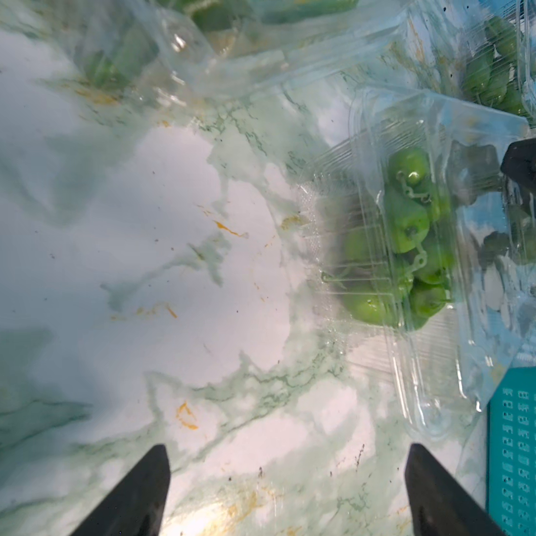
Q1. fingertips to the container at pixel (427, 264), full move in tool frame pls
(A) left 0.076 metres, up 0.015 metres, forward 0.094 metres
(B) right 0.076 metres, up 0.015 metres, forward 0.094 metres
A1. B

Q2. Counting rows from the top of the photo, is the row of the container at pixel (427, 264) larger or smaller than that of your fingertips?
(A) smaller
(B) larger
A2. A

